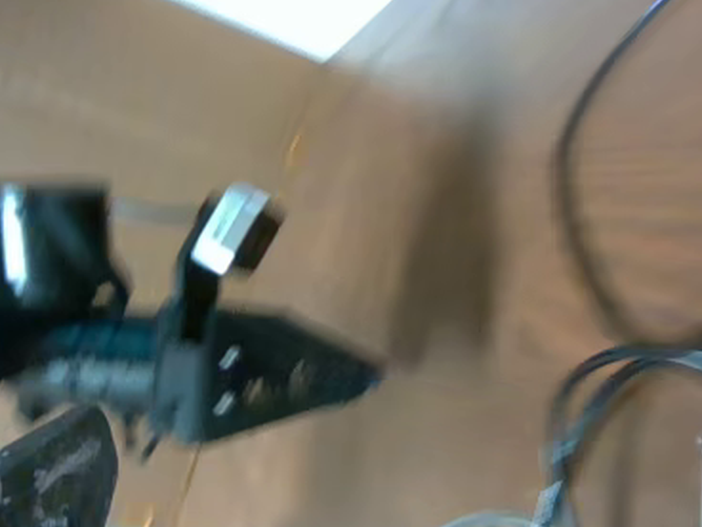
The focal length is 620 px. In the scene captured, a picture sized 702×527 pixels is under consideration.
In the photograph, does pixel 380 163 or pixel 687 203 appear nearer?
pixel 687 203

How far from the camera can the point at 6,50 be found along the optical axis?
0.89m

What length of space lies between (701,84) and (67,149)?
901 mm

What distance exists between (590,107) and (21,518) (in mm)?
280

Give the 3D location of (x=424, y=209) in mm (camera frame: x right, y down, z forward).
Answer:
(53, -39, 443)

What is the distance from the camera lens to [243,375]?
31.0 centimetres

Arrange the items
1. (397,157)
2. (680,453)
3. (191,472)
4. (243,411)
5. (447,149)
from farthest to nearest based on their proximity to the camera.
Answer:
1. (191,472)
2. (397,157)
3. (447,149)
4. (243,411)
5. (680,453)

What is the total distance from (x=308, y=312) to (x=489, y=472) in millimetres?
392

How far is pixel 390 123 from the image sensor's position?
0.59 m

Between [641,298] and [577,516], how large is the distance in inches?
3.28

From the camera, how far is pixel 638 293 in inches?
8.88

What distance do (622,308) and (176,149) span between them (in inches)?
33.55

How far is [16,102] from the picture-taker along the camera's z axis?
90.5 centimetres

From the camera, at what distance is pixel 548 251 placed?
28.7 centimetres

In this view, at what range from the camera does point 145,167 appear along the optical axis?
3.162ft

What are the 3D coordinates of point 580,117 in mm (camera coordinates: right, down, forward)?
(112, -71, 292)

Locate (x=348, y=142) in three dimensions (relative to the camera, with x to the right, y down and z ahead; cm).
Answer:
(-0.2, -14.1, 71.7)

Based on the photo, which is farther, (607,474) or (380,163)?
(380,163)

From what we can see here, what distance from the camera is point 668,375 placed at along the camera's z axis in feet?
0.67

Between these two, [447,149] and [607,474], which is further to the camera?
[447,149]

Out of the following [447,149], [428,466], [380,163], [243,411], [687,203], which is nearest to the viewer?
[687,203]

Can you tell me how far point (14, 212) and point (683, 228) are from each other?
31.3cm

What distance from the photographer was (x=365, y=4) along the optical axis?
780 millimetres
